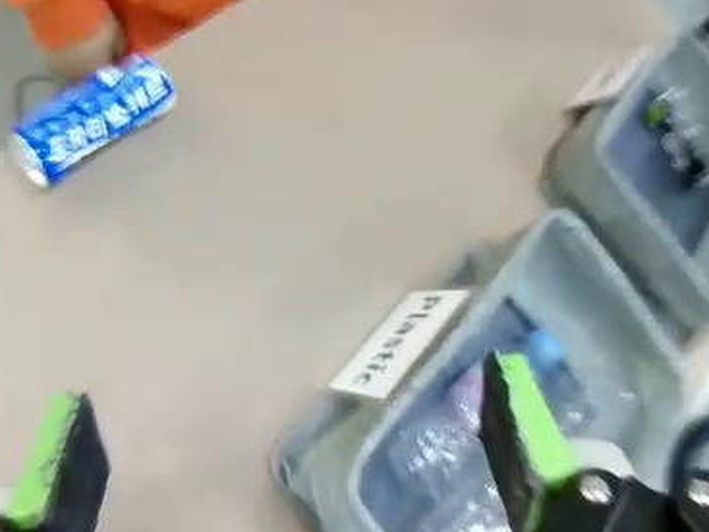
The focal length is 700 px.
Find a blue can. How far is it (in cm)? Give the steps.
Pixel: (124, 97)
Edges: (70, 87), (107, 144)
Apparent size = √((107 − 70)² + (144 − 87)²) = 68 px
Real size ≈ 5.3 cm
Depth = focal length × real size / apparent size = 700 × 5.3 / 68 = 54.6 cm
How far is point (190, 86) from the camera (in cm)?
58.7
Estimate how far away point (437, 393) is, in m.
0.53
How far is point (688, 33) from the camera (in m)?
0.68
